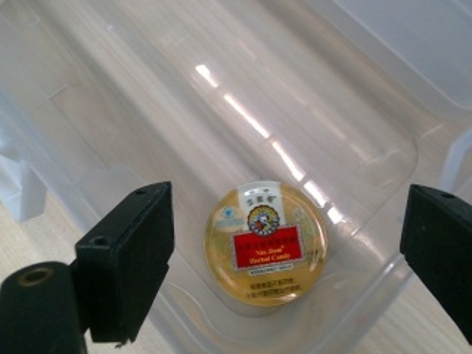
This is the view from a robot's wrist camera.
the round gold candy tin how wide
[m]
0.067 meters

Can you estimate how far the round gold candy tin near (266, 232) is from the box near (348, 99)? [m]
0.126 meters

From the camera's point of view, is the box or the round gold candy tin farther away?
the box

